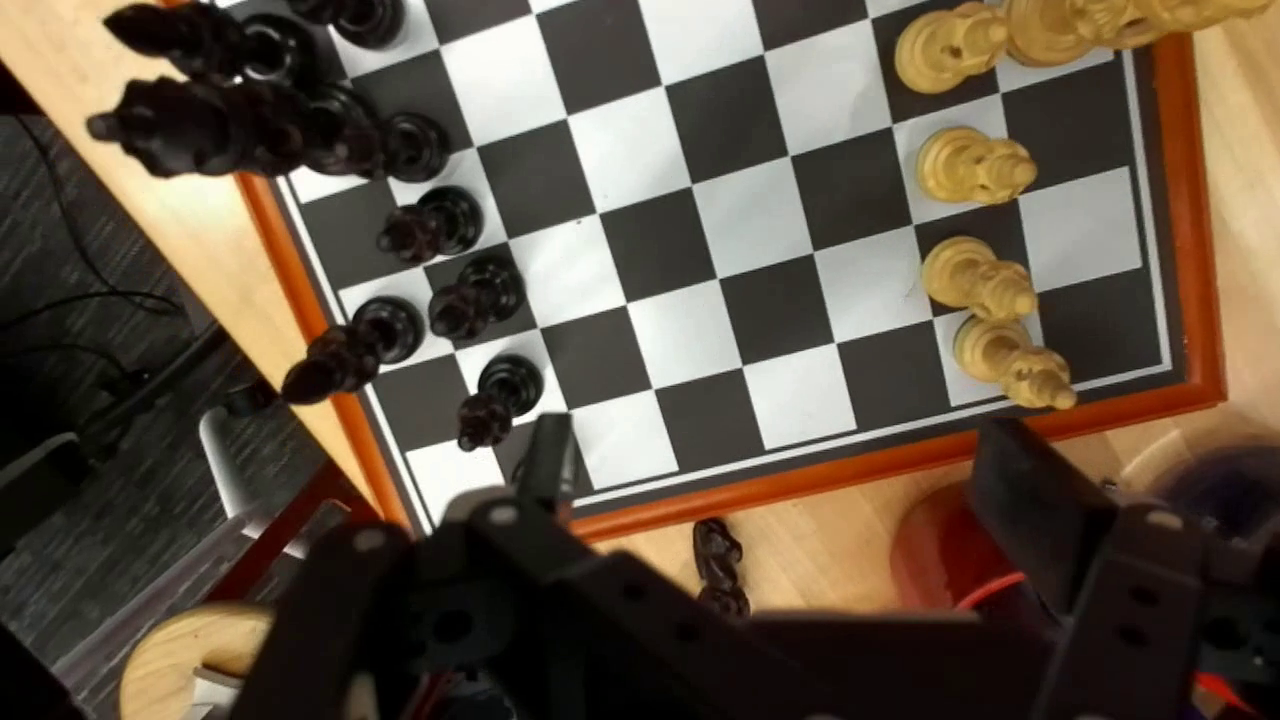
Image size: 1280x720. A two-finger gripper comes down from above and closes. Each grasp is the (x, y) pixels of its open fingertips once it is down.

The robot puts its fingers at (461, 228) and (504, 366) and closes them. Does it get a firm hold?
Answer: No

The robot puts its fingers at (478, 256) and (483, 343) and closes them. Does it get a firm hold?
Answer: Yes

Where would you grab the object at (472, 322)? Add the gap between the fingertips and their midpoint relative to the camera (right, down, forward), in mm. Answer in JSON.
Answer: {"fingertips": [[466, 260], [480, 340]], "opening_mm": 32, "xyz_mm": [-65, -23, 285]}

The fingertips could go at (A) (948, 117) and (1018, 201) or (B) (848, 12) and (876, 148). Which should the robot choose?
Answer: A

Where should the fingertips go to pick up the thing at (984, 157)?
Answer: [[971, 101], [976, 233]]

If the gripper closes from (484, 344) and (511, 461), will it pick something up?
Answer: Yes

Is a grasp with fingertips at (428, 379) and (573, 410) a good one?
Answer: Yes

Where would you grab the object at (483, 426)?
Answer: [[455, 371], [539, 434]]

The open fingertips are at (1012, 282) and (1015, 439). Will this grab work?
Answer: No

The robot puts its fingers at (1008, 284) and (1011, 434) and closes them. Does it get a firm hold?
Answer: No

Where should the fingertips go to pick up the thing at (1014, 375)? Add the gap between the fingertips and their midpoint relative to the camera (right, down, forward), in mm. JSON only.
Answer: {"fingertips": [[972, 405], [1052, 315]], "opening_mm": 42, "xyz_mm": [136, 0, 270]}

